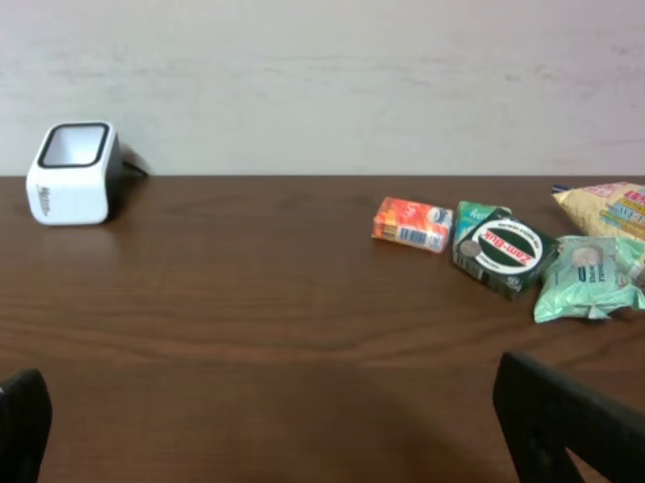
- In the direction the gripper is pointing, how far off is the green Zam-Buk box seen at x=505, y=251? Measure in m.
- Around 0.273 m forward.
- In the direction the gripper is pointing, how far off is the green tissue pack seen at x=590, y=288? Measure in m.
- Around 0.220 m forward.
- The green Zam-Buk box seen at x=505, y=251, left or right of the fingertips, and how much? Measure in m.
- About 0.212 m right.
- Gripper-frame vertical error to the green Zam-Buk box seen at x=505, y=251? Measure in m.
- The gripper should go 0.096 m down.
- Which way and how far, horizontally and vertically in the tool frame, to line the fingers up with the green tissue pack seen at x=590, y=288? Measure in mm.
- Shift 254 mm right and 101 mm down.
